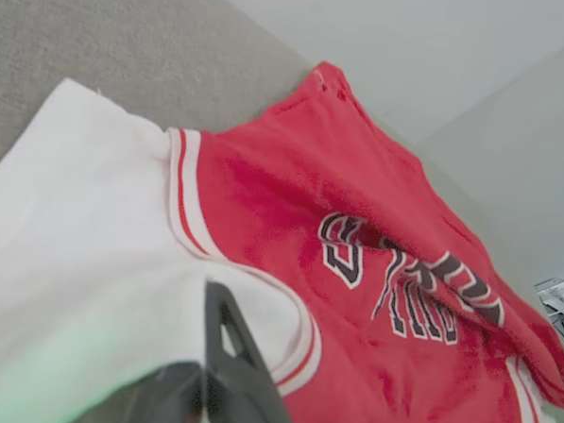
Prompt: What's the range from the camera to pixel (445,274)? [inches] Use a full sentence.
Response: Looking through the camera, pixel (445,274) is about 12.2 inches away.

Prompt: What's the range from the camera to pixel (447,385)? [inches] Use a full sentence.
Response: Looking through the camera, pixel (447,385) is about 11.6 inches away.

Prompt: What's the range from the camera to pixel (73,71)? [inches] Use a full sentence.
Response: Looking through the camera, pixel (73,71) is about 7.5 inches away.

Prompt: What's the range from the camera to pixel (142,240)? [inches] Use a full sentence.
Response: Looking through the camera, pixel (142,240) is about 6.5 inches away.

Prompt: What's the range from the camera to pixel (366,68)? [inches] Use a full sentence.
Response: Looking through the camera, pixel (366,68) is about 28.1 inches away.

